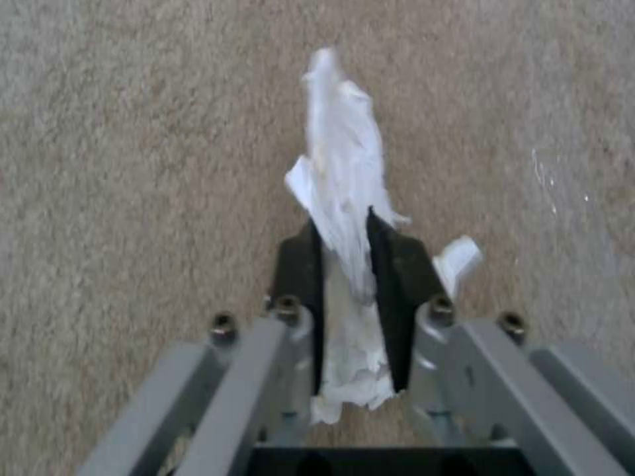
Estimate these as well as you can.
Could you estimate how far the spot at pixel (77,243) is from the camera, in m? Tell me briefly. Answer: From the lens, the spot at pixel (77,243) is about 0.15 metres away.
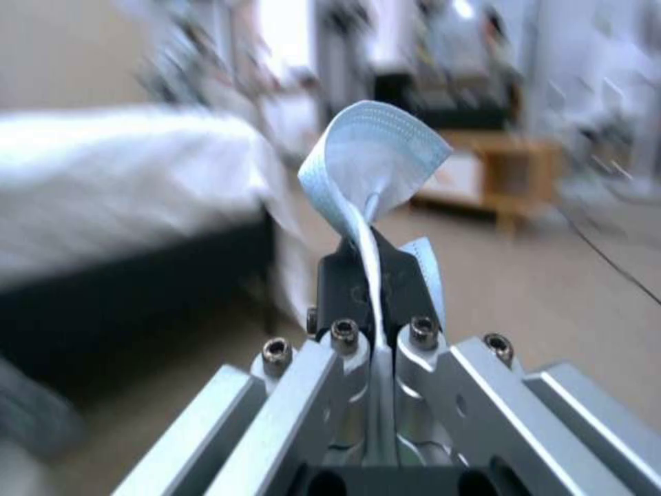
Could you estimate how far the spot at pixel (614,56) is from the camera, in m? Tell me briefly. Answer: From the lens, the spot at pixel (614,56) is about 3.02 metres away.
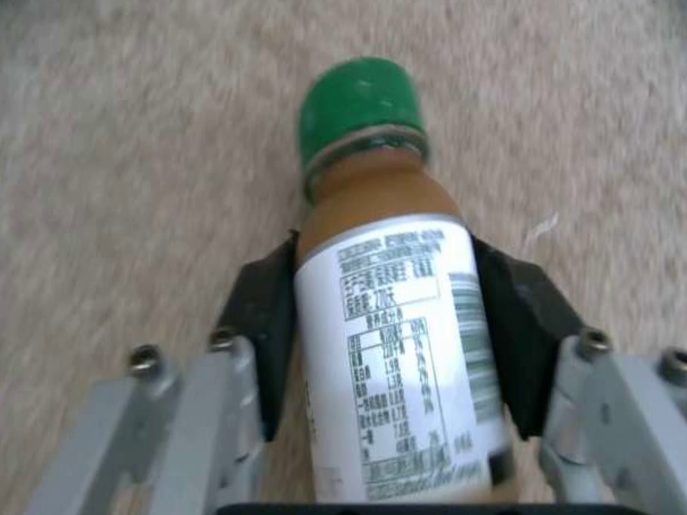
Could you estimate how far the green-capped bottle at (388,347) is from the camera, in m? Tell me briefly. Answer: From the lens, the green-capped bottle at (388,347) is about 0.09 metres away.
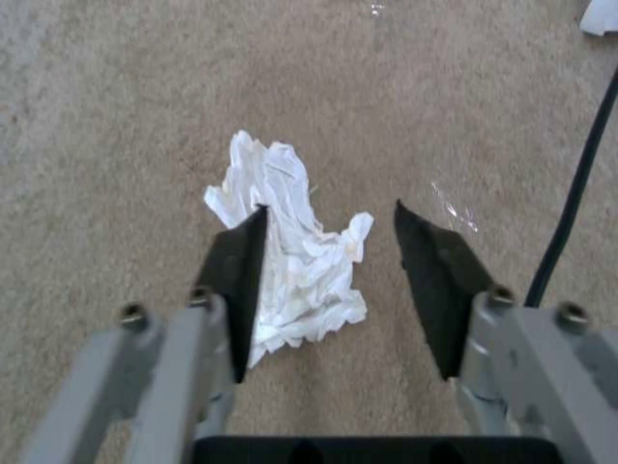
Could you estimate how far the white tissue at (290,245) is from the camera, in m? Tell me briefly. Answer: From the lens, the white tissue at (290,245) is about 0.20 metres away.
